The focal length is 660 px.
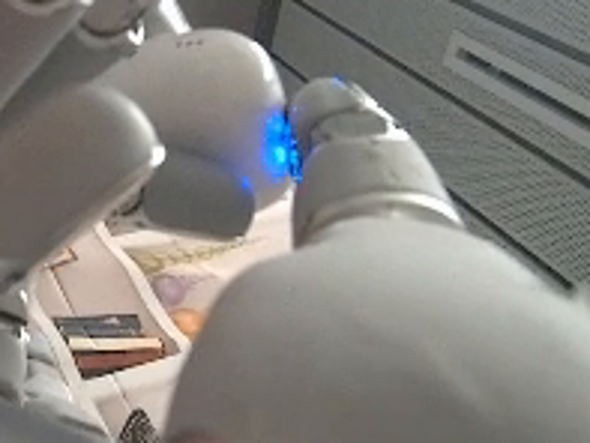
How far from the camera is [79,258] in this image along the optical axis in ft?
2.747

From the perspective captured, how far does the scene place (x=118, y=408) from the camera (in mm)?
688

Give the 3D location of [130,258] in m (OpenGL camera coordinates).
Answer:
(-0.213, -0.045, -0.864)

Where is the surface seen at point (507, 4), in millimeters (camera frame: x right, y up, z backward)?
(410, 428, -1687)

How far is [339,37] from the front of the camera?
2.059 m

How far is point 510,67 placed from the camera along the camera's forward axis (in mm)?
1702

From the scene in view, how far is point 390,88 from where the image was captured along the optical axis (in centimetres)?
194.7

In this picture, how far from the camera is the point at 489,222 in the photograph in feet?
5.870

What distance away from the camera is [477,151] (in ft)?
5.873

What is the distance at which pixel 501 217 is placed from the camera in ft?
5.783

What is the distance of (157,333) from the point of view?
0.780 m

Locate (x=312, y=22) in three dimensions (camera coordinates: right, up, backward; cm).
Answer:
(2.9, 54.8, -213.9)
